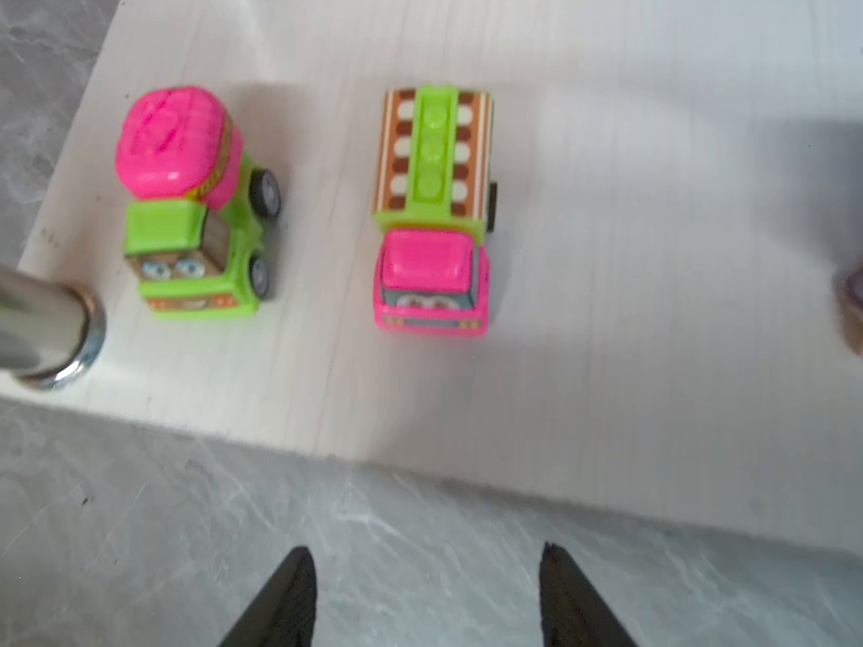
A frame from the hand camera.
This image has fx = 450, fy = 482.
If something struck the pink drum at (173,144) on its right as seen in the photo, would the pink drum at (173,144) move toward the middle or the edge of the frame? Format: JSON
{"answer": "the edge"}
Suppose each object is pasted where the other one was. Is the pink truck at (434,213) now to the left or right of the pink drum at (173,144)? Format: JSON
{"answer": "left"}
